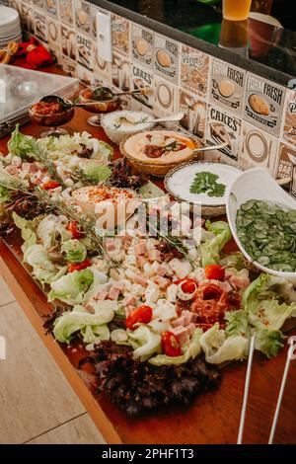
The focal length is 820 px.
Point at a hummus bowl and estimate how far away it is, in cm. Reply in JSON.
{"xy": [159, 150], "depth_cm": 223.7}
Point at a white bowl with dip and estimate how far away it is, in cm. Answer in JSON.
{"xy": [125, 123], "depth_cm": 241.0}
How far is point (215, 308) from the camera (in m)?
1.77
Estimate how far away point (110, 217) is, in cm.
201.0
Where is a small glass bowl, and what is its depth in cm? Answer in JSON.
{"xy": [51, 119], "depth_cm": 237.8}
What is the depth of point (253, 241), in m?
1.88
